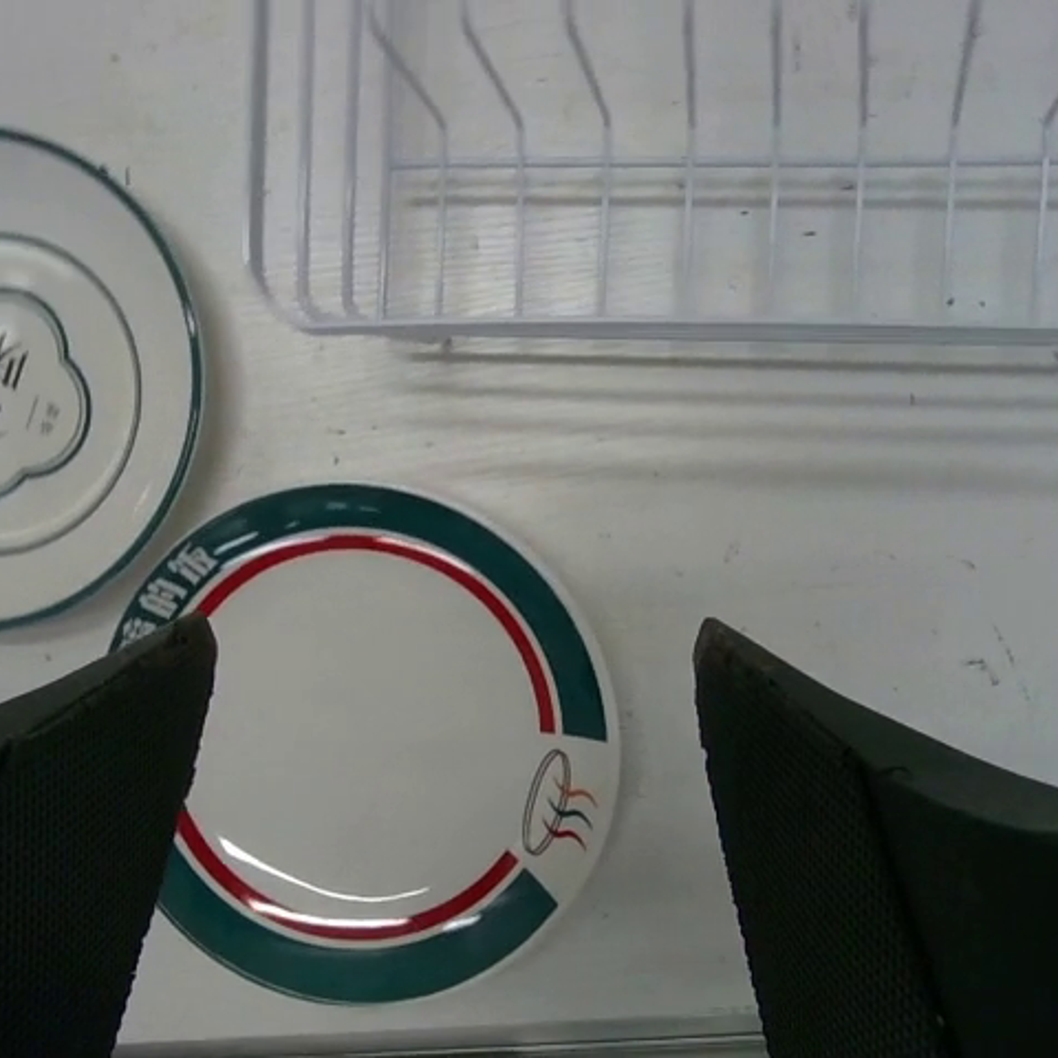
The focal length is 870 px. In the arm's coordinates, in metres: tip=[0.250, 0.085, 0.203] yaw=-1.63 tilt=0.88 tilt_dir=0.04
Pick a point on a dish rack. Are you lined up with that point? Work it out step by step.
Dish rack: at (715, 170)
Going straight down, the gripper lands at: (526, 583)
Offset right in the picture ~ 0.071 m
Offset up in the picture ~ 0.158 m
Picture right, in the arm's axes = (cos(yaw), sin(yaw)) = (cos(-1.63), sin(-1.63)) = (-0.059, -0.998)
Picture up, in the arm's axes = (-sin(yaw), cos(yaw)) = (0.998, -0.059)
Move = offset right * picture right + offset up * picture up = 0.071 * (-0.059, -0.998) + 0.158 * (0.998, -0.059) = (0.153, -0.080) m
New position = tip + move = (0.250, 0.085) + (0.153, -0.080) = (0.403, 0.005) m
Length of the move = sqrt(0.153**2 + (-0.080)**2) = 0.173 m
Lined up (within 0.02 m)? 0.173 >= 0.02, so no
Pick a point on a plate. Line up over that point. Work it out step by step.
Plate: at (402, 805)
Going straight down, the gripper lands at: (526, 583)
Offset right in the picture ~ -0.050 m
Offset up in the picture ~ -0.089 m
Picture right, in the arm's axes = (cos(yaw), sin(yaw)) = (cos(-1.63), sin(-1.63)) = (-0.059, -0.998)
Picture up, in the arm's axes = (-sin(yaw), cos(yaw)) = (0.998, -0.059)
Move = offset right * picture right + offset up * picture up = -0.050 * (-0.059, -0.998) + (-0.089) * (0.998, -0.059) = (-0.086, 0.055) m
New position = tip + move = (0.250, 0.085) + (-0.086, 0.055) = (0.164, 0.140) m
Length of the move = sqrt((-0.086)**2 + 0.055**2) = 0.102 m
Lined up to begin with (within 0.02 m)? 0.102 >= 0.02, so no
